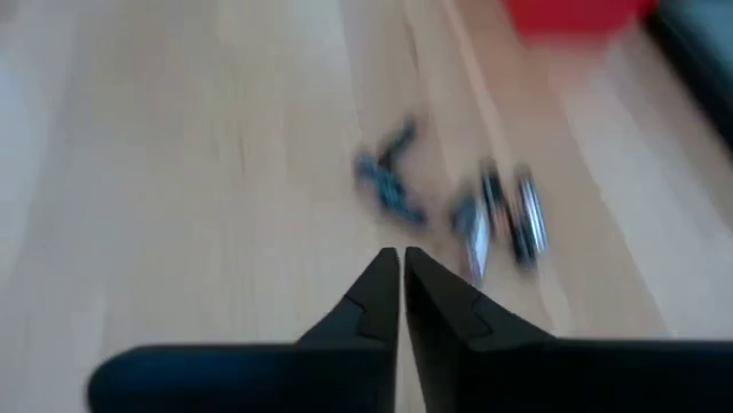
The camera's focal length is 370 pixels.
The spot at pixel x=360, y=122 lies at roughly 235 mm from the camera.
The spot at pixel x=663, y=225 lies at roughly 216 mm from the camera.
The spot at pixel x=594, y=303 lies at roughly 195 mm from the camera.
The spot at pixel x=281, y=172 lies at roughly 217 mm from the camera.
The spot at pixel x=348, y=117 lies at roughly 236 mm from the camera.
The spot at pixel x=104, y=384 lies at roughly 35 mm from the camera.
